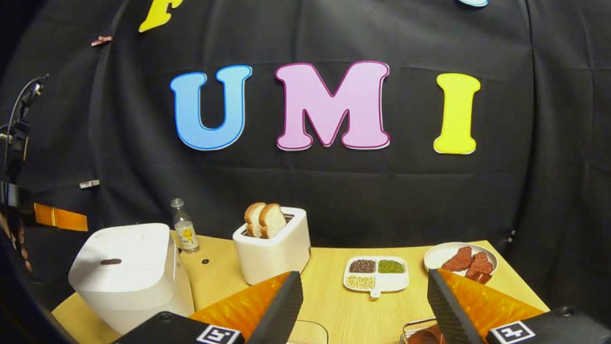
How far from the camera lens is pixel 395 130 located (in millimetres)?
767

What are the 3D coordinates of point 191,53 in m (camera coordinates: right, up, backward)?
(-0.448, 0.470, -0.772)

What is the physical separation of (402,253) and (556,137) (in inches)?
30.63

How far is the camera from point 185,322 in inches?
3.05

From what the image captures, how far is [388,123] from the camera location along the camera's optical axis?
76.5 cm

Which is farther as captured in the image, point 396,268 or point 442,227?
point 442,227

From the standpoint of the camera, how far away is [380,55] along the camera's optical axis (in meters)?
0.720

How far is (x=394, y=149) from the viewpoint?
0.780m

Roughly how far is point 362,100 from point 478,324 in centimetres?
77.3

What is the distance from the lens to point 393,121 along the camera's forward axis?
0.762 metres

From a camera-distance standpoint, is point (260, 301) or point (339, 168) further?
point (339, 168)

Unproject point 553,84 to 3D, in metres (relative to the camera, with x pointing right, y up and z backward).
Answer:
(0.943, 0.396, -0.571)

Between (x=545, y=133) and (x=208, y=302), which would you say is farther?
(x=545, y=133)

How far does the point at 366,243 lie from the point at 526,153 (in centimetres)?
77.3

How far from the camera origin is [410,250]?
673 millimetres

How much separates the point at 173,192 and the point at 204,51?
0.587 m

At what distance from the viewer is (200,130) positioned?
2.737 feet
